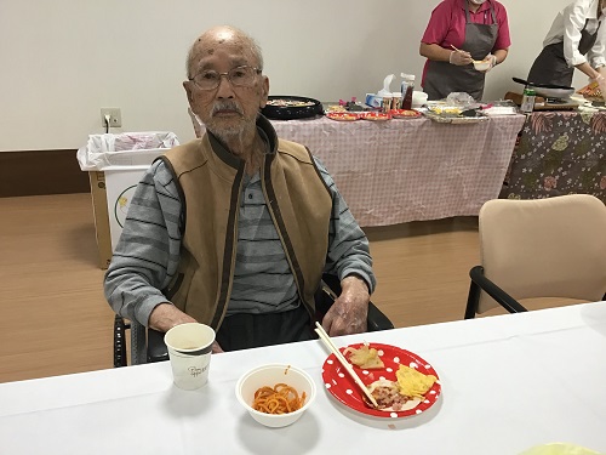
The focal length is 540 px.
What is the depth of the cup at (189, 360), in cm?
82.0
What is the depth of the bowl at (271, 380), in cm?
76.2
